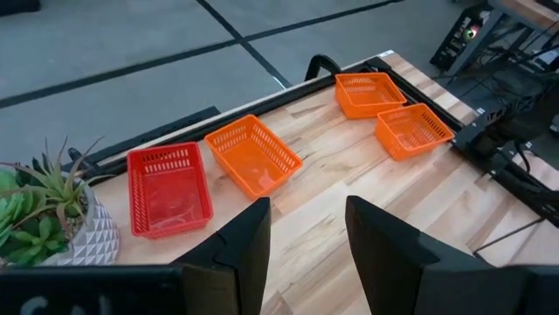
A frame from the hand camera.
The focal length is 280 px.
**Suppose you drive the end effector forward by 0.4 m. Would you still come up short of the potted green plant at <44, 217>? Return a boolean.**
false

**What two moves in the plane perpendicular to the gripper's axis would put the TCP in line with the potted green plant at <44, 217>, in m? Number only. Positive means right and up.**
-0.265, -0.104

